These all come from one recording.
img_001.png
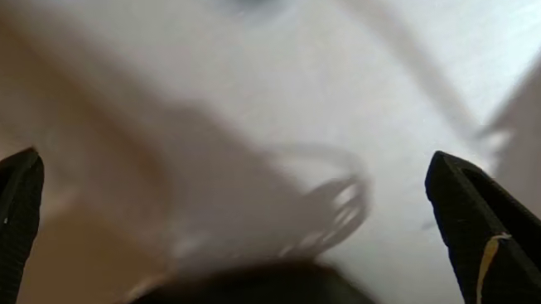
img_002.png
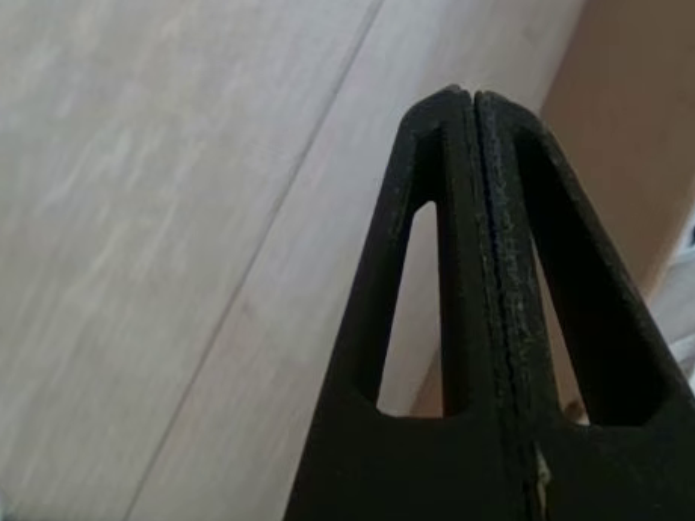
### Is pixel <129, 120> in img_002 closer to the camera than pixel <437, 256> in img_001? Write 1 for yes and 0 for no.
1

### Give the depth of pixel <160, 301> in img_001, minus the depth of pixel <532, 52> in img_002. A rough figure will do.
0.24m.

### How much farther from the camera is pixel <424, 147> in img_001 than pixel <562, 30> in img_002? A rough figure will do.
0.20m.

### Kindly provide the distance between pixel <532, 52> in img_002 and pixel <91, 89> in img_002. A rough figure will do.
Roughly 0.18m.

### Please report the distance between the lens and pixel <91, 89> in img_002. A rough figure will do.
Roughly 0.38m.

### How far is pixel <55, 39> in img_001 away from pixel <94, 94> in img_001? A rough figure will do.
Roughly 0.06m.

